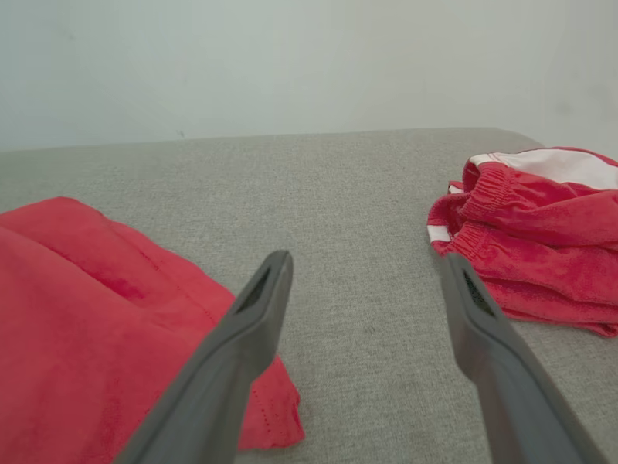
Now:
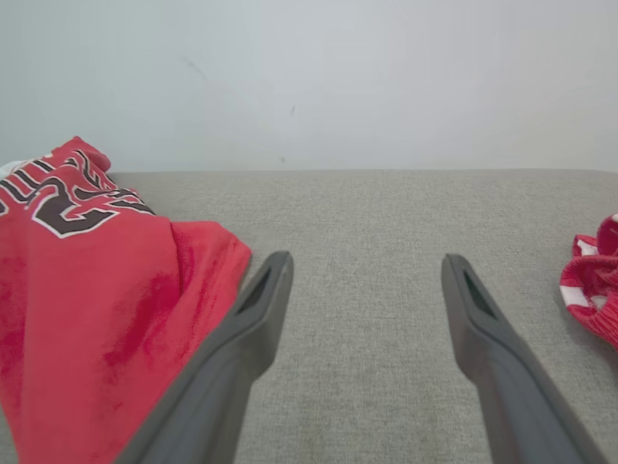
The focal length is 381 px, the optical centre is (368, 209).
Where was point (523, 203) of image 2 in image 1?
[408, 158]
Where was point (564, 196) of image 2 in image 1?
[448, 149]
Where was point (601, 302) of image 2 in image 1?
[457, 235]
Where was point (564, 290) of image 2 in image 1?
[430, 229]
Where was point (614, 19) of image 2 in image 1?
out of view
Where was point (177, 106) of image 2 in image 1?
[51, 79]
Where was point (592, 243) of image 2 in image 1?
[460, 187]
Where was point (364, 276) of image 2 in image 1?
[242, 234]
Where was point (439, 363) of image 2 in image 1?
[309, 304]
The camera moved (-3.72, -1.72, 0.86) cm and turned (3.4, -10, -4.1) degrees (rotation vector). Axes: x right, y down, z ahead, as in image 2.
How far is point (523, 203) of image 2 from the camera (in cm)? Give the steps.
In image 1: (408, 158)
Lens distortion: small
Without the rotation = (408, 158) rotated by (-3.4, 10, 4.1) degrees = (480, 185)
Parallax in x = 480 - 523 = -43 px
Pixels from centre = 480 - 368 = 112 px
Depth = (focal length * move right - pixels from centre * move ahead) / parallax = (381 * (-3.72) - 112 * 0.86) / (-43) = (-1417.32 - 96.32) / (-43) = -1513.64 / (-43) = 35.2 cm
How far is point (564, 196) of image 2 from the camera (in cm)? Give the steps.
In image 1: (448, 149)
Lens distortion: small
Without the rotation = (448, 149) rotated by (-3.4, 10, 4.1) degrees = (523, 178)
Parallax in x = 523 - 564 = -41 px
Pixels from centre = 523 - 368 = 155 px
Depth = (focal length * move right - pixels from centre * move ahead) / parallax = (381 * (-3.72) - 155 * 0.86) / (-41) = (-1417.32 - 133.3) / (-41) = -1550.62 / (-41) = 37.8 cm
